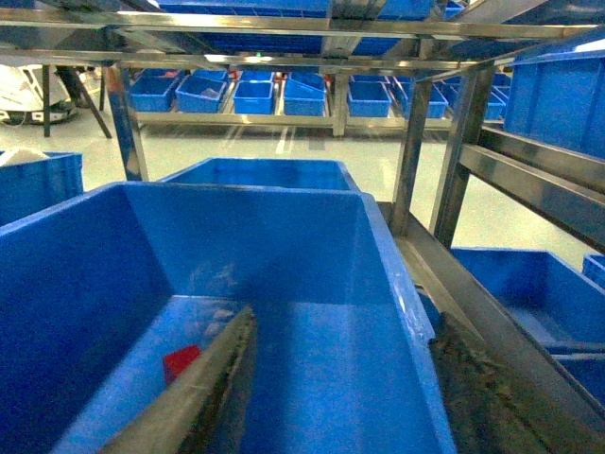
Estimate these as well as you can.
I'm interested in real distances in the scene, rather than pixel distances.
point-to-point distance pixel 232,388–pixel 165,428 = 12 mm
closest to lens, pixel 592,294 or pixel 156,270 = Pixel 156,270
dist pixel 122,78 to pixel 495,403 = 958 mm
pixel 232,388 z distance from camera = 69 mm
